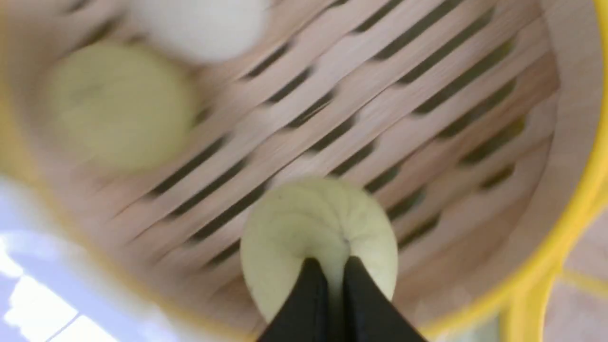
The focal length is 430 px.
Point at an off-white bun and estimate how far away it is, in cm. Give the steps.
Location: (205, 30)
Edges: (147, 31), (263, 31)
Span in pixels = 263 - 147 = 116 px
Real span: about 5.2 cm
Depth = focal length * real span / span in pixels = 430 * 5.2 / 116 = 19.3 cm
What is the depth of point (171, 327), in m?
0.219
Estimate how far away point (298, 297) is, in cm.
9.2
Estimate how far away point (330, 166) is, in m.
0.191
